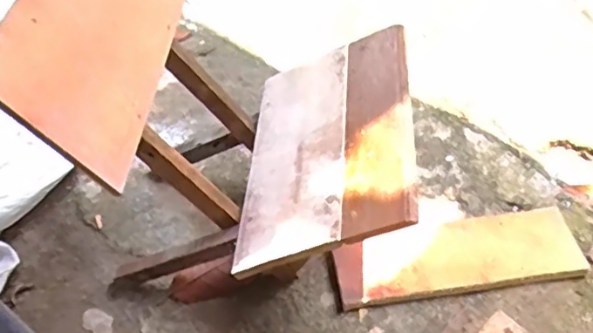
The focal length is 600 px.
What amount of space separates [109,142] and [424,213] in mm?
526

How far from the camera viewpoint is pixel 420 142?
3.460ft

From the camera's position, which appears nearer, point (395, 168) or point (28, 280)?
point (395, 168)

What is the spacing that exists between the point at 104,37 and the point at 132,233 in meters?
0.395

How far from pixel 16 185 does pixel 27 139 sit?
10.6cm

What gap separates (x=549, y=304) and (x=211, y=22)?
0.944 meters

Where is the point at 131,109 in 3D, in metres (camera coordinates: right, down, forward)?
(-0.179, -0.062, 0.649)

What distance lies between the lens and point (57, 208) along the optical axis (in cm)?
97.4

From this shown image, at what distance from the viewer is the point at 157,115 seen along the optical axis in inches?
43.73

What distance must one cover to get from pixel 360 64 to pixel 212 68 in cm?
51.9

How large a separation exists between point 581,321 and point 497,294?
11.2cm

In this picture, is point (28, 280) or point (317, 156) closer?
point (317, 156)

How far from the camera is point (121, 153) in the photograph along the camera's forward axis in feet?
2.011

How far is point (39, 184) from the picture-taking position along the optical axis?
3.109 feet

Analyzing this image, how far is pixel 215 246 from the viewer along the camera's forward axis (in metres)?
0.780

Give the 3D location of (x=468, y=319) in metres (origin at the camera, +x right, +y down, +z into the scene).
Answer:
(0.173, 0.154, 0.602)

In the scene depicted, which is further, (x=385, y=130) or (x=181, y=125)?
(x=181, y=125)

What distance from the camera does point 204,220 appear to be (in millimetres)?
941

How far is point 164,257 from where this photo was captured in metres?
0.824

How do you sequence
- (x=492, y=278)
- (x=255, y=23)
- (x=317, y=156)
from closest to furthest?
(x=317, y=156), (x=492, y=278), (x=255, y=23)

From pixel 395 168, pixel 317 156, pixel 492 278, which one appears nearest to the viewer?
pixel 395 168

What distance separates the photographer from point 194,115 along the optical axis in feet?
3.679

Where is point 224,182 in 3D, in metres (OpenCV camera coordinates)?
(-0.124, 0.028, 1.031)
